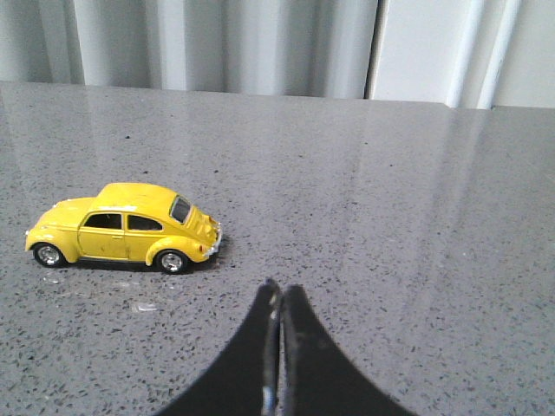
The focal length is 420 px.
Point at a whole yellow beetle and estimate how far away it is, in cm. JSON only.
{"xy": [126, 229], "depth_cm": 23.5}
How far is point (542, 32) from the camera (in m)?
0.60
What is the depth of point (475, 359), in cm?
20.3
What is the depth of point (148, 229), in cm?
23.6
